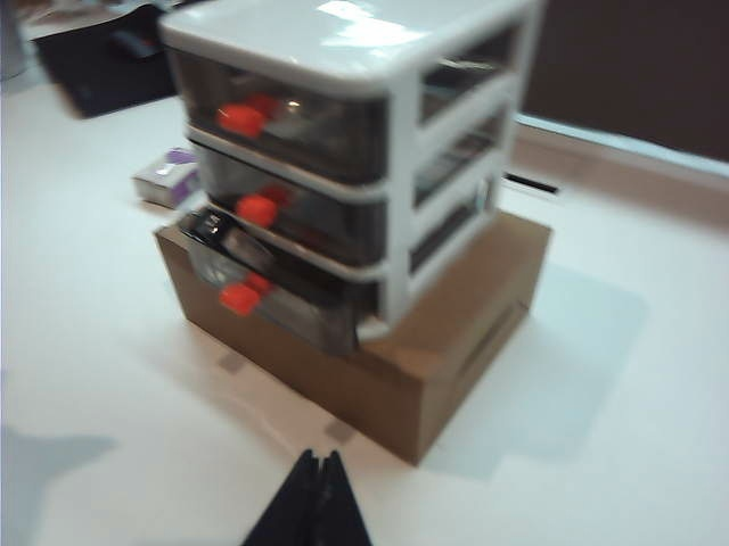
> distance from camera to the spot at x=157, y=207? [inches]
22.0 inches
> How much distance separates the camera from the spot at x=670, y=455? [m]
0.329 meters
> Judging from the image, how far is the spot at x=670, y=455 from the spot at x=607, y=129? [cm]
40.7 centimeters
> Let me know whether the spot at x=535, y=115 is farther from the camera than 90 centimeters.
no
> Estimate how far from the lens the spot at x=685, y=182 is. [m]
0.563 meters
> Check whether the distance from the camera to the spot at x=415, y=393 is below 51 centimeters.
yes
